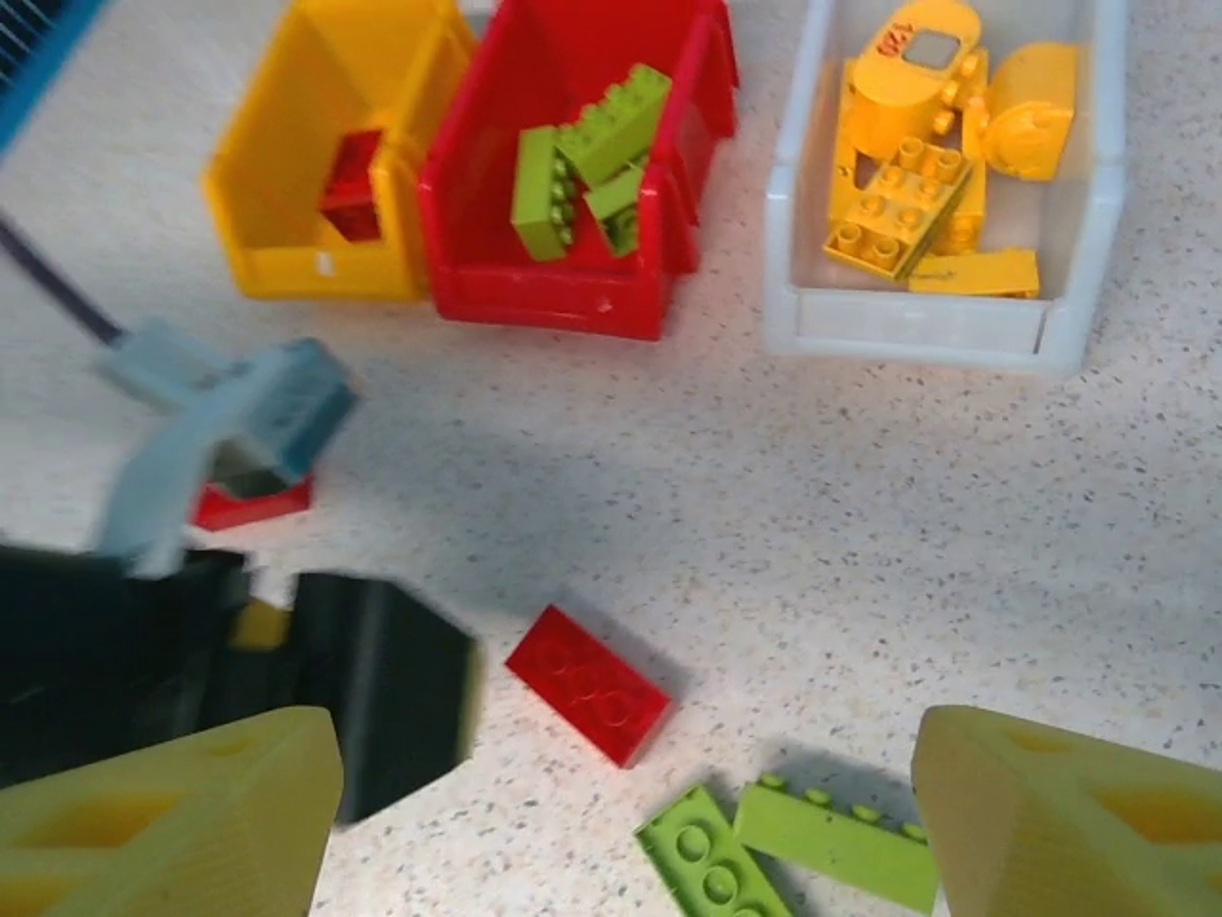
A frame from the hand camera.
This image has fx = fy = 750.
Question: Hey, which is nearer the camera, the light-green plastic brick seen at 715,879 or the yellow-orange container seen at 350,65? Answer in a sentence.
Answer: Out of the light-green plastic brick seen at 715,879 and the yellow-orange container seen at 350,65, closest to the camera is the light-green plastic brick.

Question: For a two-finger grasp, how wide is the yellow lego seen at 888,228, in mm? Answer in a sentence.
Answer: From the image, the width of the yellow lego seen at 888,228 is estimated at 34 mm.

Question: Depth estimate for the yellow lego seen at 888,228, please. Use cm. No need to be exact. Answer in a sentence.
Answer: The distance from the camera to the yellow lego seen at 888,228 is 30 cm.

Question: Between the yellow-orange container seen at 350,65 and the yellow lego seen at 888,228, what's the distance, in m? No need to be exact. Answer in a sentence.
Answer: As the crow flies, the yellow-orange container seen at 350,65 to the yellow lego seen at 888,228 is 0.36 m.

